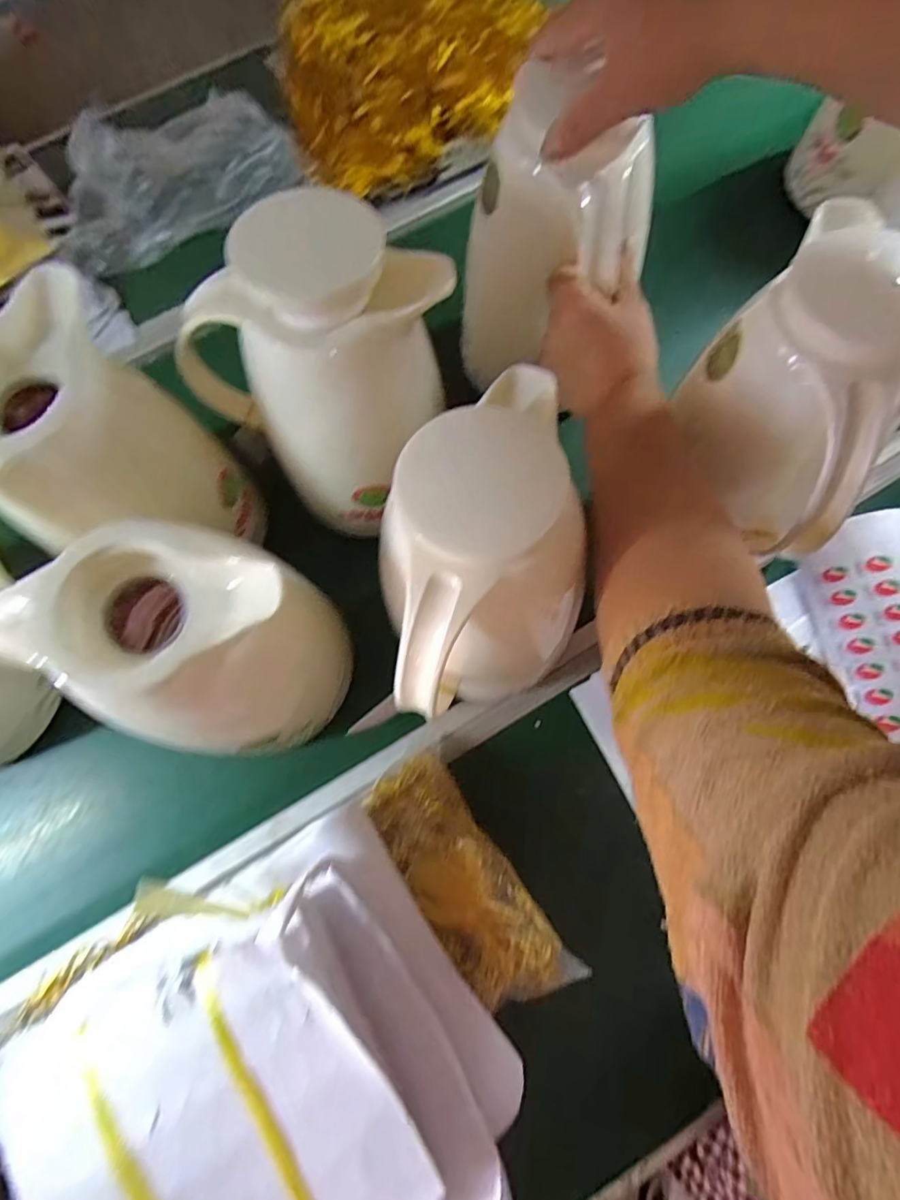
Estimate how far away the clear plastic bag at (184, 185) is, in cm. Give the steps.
Edges: (71, 172), (304, 172)
Real size ≈ 26.7 cm
Apparent size = 304 - 71 = 233 px
Focal length ≈ 540 px
Depth = focal length · real size / apparent size = 540 · 26.7 / 233 = 61.9 cm
